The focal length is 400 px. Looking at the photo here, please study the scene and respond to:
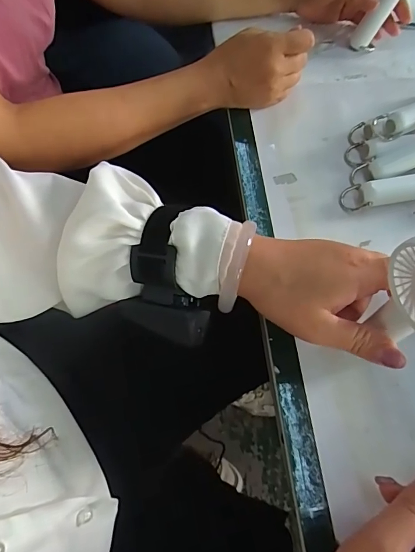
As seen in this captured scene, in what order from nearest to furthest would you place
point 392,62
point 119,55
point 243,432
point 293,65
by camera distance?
point 293,65
point 392,62
point 119,55
point 243,432

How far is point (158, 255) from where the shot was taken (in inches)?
11.04

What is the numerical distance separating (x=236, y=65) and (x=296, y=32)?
0.227 ft

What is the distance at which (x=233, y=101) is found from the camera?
438mm

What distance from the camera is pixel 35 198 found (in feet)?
0.96

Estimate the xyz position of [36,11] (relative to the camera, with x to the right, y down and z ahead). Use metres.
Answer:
(-0.184, -0.284, 0.412)

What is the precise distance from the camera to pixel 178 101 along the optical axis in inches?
16.32

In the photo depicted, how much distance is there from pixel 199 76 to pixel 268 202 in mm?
155

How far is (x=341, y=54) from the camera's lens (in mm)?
502

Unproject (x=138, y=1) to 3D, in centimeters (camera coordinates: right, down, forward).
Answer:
(-9.2, -36.8, 51.0)

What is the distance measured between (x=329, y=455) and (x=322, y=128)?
0.33 metres

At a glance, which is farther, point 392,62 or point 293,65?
point 392,62

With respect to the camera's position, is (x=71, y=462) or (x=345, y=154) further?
(x=345, y=154)

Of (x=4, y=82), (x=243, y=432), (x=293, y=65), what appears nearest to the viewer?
(x=4, y=82)

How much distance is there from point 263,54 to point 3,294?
33.2 centimetres

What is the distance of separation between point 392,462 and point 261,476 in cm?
73.3

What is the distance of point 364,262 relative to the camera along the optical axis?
0.864ft

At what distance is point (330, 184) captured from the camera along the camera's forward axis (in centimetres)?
40.1

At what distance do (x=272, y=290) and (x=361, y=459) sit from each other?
137 mm

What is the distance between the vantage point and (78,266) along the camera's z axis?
28.2cm

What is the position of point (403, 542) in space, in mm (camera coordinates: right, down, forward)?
(103, 139, 216)

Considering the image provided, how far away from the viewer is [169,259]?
0.28m

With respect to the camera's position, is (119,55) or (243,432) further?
(243,432)
